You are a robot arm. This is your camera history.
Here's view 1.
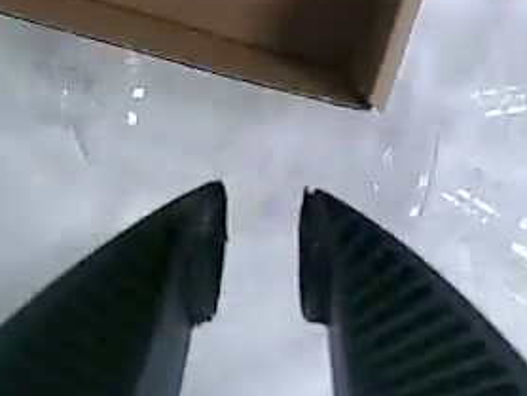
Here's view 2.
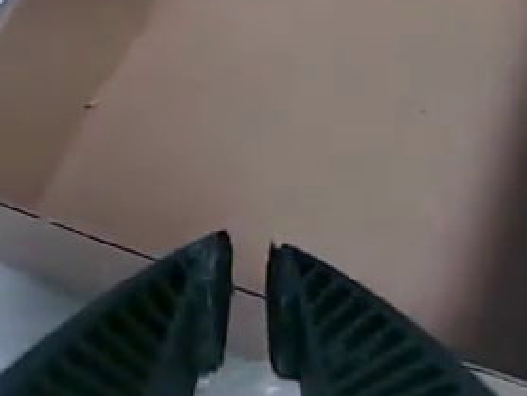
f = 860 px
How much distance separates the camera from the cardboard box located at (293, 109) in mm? 252 mm
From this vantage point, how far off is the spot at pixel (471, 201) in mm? 236 mm
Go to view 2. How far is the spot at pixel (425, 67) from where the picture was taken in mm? 255 mm
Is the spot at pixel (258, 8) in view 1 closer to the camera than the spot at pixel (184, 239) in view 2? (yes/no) no
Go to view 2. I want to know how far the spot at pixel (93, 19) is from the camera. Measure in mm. 244 mm
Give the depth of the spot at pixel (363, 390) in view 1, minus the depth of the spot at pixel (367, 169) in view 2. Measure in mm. -137 mm
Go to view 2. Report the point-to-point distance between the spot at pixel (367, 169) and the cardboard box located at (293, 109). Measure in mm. 29 mm
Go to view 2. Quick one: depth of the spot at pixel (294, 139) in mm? 248 mm
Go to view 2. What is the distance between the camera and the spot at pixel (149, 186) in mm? 245 mm
